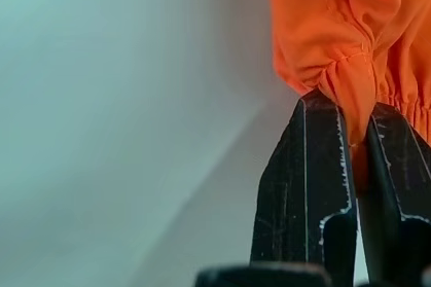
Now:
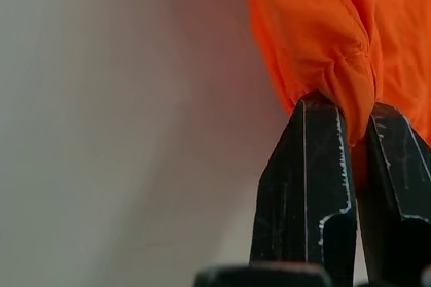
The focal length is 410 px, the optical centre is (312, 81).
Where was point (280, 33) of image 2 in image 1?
moved
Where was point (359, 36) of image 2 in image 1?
moved
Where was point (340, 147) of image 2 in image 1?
on the gripper
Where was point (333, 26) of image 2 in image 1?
moved
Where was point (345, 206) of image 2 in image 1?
on the gripper
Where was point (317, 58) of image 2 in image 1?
moved
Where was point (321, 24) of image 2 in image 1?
moved
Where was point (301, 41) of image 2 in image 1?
moved
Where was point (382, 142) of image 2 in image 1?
on the gripper
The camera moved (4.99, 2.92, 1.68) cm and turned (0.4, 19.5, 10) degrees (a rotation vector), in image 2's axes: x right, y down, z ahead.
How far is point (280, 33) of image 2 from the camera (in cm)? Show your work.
In image 1: it moved, so can't triangulate
Depth by eye: about 8.6 cm
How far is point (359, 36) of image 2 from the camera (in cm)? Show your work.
In image 1: it moved, so can't triangulate
Depth by eye: about 8.6 cm
